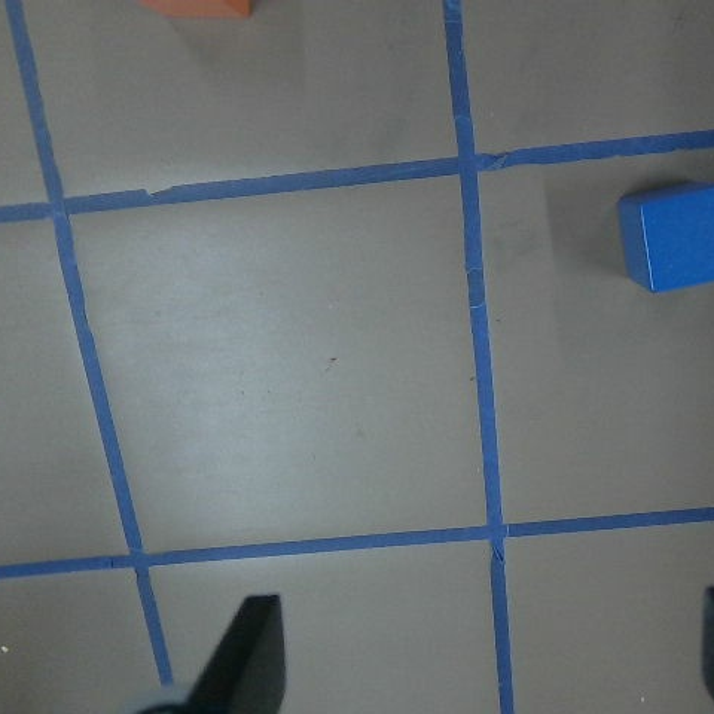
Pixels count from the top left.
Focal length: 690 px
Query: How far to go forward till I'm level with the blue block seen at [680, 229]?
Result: Close to 21.5 centimeters.
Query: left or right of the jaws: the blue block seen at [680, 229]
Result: Easy: right.
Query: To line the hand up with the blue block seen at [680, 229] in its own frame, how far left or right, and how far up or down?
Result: It's 11.4 centimeters to the right and 10.1 centimeters up.
